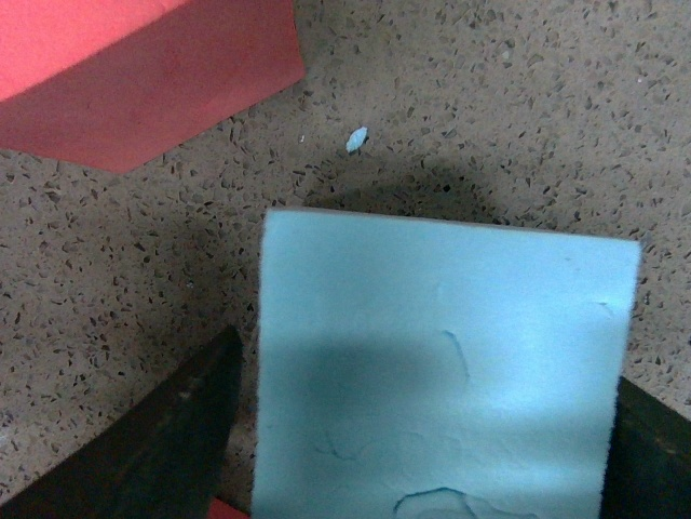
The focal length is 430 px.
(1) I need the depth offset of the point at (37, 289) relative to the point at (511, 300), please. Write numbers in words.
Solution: Five centimetres.
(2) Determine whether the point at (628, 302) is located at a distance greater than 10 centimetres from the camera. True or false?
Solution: False.
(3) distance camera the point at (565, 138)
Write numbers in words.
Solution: Thirteen centimetres.
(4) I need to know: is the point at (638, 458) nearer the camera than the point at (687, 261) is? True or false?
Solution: True.
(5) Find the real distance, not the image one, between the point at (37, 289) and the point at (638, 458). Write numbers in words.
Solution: Fifteen centimetres.
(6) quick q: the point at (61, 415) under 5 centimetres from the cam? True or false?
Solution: False.
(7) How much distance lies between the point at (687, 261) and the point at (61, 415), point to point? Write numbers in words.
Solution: Twenty centimetres.
